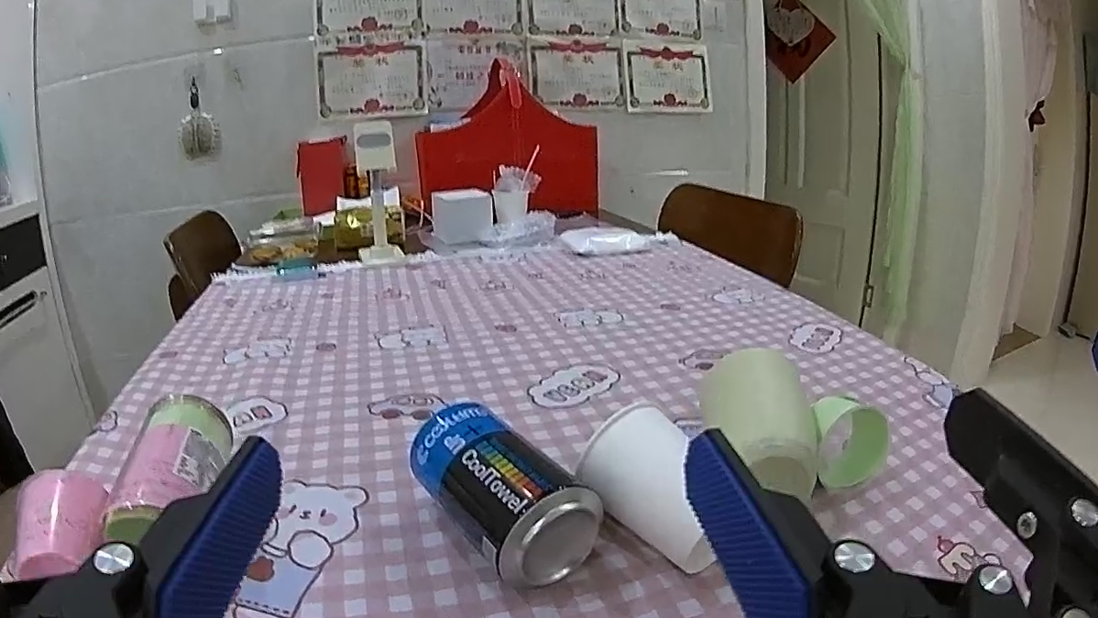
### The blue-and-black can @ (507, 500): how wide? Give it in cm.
Roughly 6.0 centimeters.

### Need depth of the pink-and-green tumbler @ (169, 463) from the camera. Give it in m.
That's 0.276 meters.

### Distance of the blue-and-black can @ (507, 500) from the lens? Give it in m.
About 0.262 meters from the camera.

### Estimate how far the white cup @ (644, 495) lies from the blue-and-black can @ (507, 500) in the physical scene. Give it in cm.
approx 7.7 centimeters

